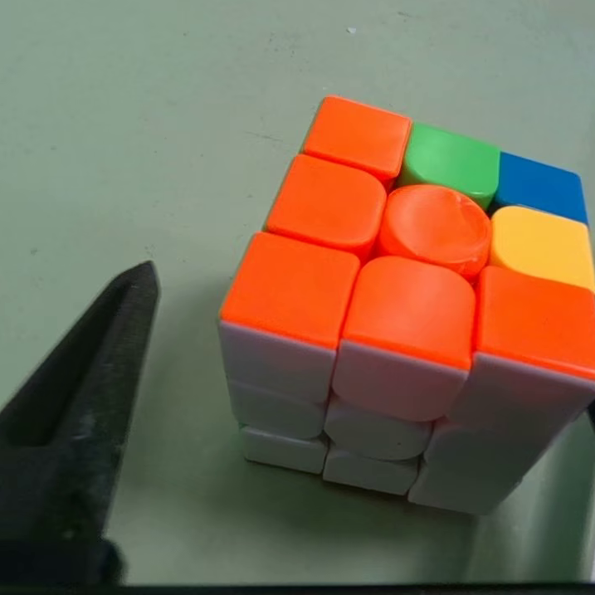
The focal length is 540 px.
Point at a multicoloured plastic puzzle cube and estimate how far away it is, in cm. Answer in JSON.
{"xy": [414, 353], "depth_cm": 7.7}
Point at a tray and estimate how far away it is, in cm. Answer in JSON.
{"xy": [34, 143], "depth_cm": 16.4}
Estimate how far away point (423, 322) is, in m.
0.080
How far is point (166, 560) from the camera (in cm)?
10.9
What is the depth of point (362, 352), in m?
0.078
